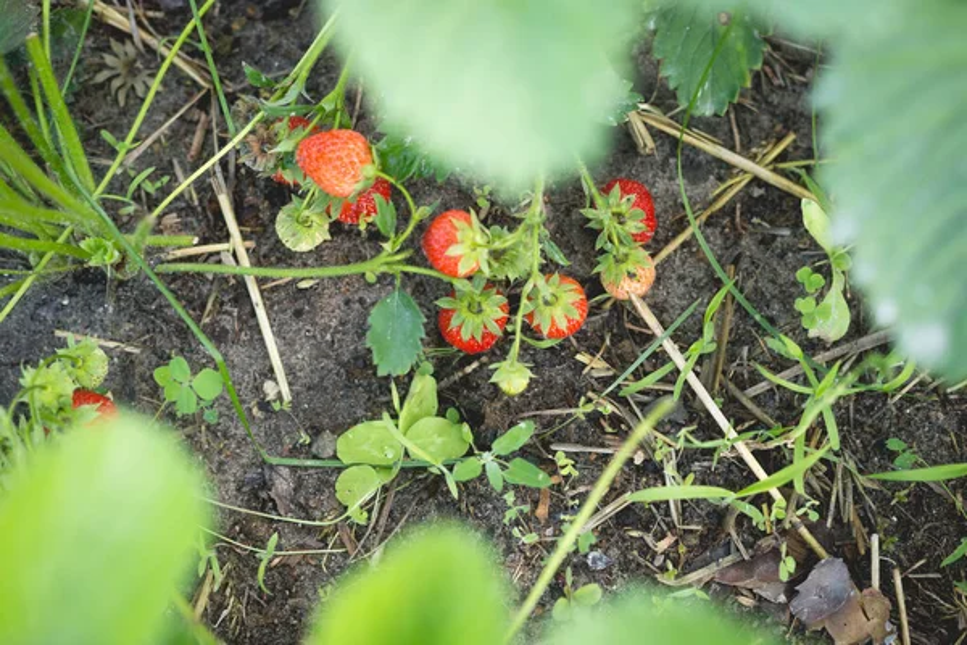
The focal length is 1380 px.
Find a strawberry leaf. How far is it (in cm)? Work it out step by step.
Pixel: (395, 334)
Edge pixels: (390, 374), (398, 289)
Apparent size = √((398 − 390)² + (374 − 289)²) = 85 px
Actual size ≈ 3.4 cm
Distance from the camera = focal length × actual size ÷ apparent size = 1380 × 3.4 ÷ 85 = 55.2 cm
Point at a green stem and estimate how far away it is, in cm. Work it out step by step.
Pixel: (286, 270)
Edge pixels: (157, 270), (395, 270)
Apparent size = 395 − 157 = 238 px
Actual size ≈ 9.4 cm
Distance from the camera = focal length × actual size ÷ apparent size = 1380 × 9.4 ÷ 238 = 54.5 cm
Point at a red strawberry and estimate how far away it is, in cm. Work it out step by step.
Pixel: (334, 160)
Edge pixels: (295, 153), (369, 165)
Apparent size = √((369 − 295)² + (165 − 153)²) = 75 px
Actual size ≈ 2.9 cm
Distance from the camera = focal length × actual size ÷ apparent size = 1380 × 2.9 ÷ 75 = 53.4 cm
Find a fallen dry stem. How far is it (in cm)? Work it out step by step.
Pixel: (722, 421)
Edge pixels: (632, 295), (822, 557)
Apparent size = √((822 − 632)² + (557 − 295)²) = 324 px
Actual size ≈ 13.7 cm
Distance from the camera = focal length × actual size ÷ apparent size = 1380 × 13.7 ÷ 324 = 58.4 cm
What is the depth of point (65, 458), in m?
0.343
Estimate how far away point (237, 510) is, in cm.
57.5
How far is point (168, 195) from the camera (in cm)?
60.2
